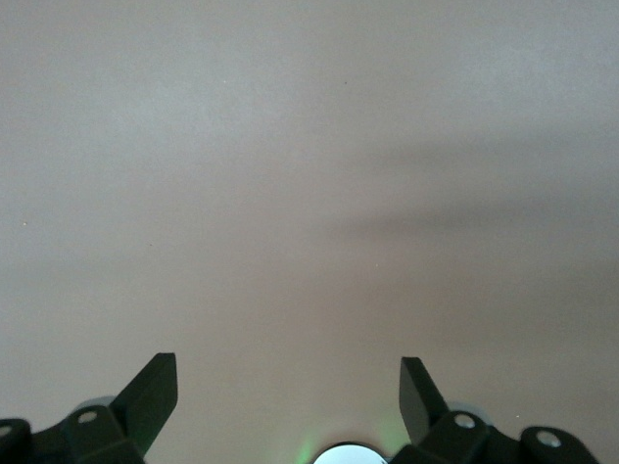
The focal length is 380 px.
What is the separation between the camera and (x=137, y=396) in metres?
0.119

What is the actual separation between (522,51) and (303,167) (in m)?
0.334

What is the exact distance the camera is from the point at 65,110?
54.1 centimetres

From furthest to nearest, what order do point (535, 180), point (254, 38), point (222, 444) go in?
point (222, 444)
point (535, 180)
point (254, 38)

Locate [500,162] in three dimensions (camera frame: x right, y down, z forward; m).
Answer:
(0.276, -0.101, 0.543)

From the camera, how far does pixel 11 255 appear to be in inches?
23.77

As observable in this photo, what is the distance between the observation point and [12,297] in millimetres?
623

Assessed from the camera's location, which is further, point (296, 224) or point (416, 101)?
point (296, 224)

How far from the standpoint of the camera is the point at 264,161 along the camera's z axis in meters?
0.552

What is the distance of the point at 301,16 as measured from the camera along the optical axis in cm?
50.0

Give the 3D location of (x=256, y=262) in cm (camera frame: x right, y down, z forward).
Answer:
(-8.3, 4.8, 59.5)

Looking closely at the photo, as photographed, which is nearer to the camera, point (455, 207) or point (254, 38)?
point (254, 38)

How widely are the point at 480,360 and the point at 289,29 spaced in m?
0.592

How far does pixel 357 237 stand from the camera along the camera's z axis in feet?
1.899

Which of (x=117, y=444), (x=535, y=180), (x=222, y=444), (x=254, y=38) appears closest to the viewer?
(x=117, y=444)

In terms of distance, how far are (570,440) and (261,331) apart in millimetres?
564

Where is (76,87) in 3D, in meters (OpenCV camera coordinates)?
(-0.327, -0.203, 0.533)

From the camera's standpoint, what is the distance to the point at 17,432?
3.93 inches

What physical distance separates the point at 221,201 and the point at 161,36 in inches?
9.27

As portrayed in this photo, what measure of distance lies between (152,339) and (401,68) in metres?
0.574

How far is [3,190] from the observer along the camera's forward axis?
57.6 cm

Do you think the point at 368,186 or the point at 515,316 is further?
the point at 515,316

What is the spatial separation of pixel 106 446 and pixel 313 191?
48.7 centimetres
